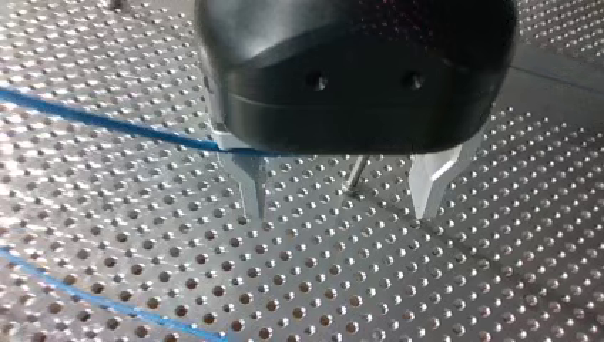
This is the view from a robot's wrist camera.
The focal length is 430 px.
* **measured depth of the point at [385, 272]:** 34.0 centimetres
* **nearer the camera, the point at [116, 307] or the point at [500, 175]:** the point at [116, 307]
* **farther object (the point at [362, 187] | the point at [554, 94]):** the point at [554, 94]
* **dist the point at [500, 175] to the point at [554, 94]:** 15.1 centimetres
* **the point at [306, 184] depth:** 37.0 centimetres
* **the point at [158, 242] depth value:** 32.6 centimetres
